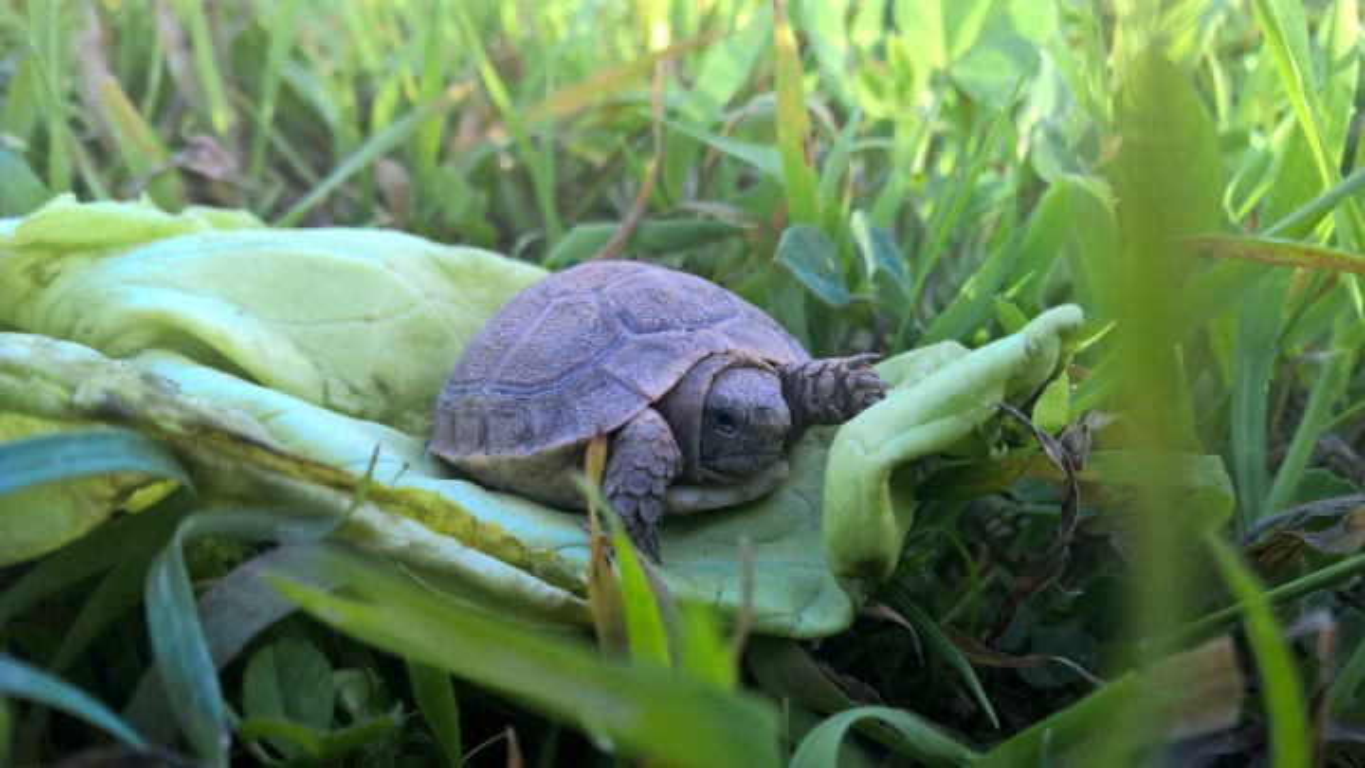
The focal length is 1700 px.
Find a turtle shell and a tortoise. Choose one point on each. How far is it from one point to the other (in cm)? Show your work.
Turtle shell: at (586, 361), depth: about 18.4 cm
Tortoise: at (639, 395), depth: about 18.3 cm
Offset across the image: about 0.7 cm
Depth offset = 18.4 - 18.3 = 0.1 cm
Distance = sqrt(offset across the image^2 + depth offset^2) = sqrt(0.7^2 + 0.1^2) = 0.7 cm
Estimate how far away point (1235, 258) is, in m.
0.16
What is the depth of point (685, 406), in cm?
18.7
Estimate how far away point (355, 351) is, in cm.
19.2
